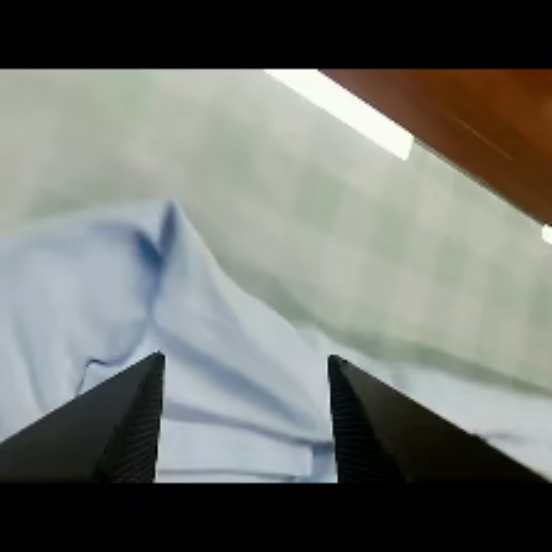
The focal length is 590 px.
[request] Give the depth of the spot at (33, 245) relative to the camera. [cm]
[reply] 29.7 centimeters
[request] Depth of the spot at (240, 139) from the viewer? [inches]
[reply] 14.6 inches
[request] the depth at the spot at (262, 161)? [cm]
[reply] 38.3 centimeters
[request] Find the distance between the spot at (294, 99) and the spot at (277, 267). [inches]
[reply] 4.5 inches
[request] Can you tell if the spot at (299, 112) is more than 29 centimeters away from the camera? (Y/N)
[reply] Y
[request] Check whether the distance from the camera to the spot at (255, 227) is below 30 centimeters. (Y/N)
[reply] N
